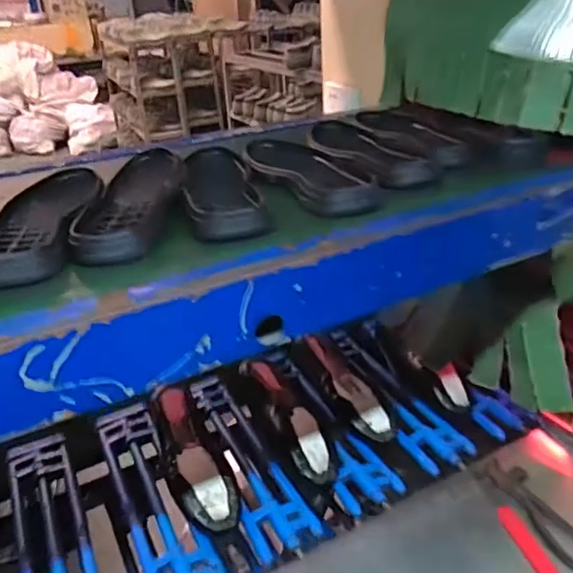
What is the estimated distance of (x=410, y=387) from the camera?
3.544 feet

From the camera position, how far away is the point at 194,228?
1.751 ft

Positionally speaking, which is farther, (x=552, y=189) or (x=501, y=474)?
(x=501, y=474)

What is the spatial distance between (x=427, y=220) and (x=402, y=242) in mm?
35

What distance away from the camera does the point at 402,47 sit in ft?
3.139

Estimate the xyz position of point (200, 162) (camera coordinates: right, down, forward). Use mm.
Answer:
(-120, -173, 757)

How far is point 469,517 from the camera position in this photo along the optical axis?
67.7 centimetres

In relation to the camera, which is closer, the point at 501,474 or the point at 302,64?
the point at 501,474

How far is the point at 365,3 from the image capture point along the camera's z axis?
1.039 metres

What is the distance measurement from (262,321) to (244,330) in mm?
18

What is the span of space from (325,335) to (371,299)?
55.0 centimetres

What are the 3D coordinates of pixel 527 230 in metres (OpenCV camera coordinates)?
(0.265, -0.062, 0.596)

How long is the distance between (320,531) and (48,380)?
1.630 ft

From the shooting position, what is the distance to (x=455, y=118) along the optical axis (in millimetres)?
857

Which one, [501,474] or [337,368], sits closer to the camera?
[501,474]

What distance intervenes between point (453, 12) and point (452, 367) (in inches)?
23.13

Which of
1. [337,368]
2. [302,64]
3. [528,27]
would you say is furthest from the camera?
[302,64]

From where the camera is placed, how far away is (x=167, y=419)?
0.846 m

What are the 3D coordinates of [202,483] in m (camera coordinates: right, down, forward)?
(-0.118, 0.278, 0.764)

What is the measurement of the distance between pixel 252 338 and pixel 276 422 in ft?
1.405

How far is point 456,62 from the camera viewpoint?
0.857 m

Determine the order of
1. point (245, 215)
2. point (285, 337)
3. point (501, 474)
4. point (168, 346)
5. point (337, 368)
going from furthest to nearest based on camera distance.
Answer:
point (337, 368), point (501, 474), point (245, 215), point (285, 337), point (168, 346)

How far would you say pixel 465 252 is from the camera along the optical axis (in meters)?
0.560
